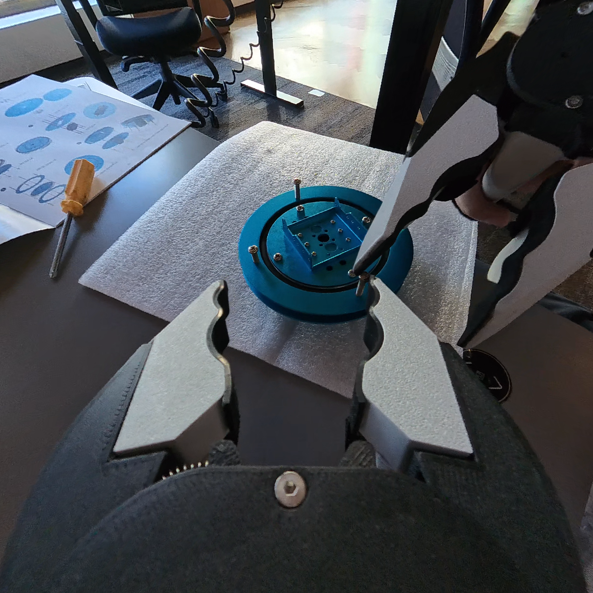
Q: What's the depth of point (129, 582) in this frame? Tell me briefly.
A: 3.9cm, roughly.
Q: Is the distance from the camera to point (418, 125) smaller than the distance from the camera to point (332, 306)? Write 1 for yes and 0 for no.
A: 0
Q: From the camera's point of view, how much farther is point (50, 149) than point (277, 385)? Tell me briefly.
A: By about 15.4cm.
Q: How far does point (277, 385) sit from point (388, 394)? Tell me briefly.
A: Somewhere around 10.4cm.
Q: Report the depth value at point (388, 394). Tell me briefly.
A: It's about 7.1cm away.
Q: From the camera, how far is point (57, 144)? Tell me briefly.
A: It's 32.4cm away.
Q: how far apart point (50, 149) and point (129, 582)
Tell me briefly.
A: Just about 44.0cm.
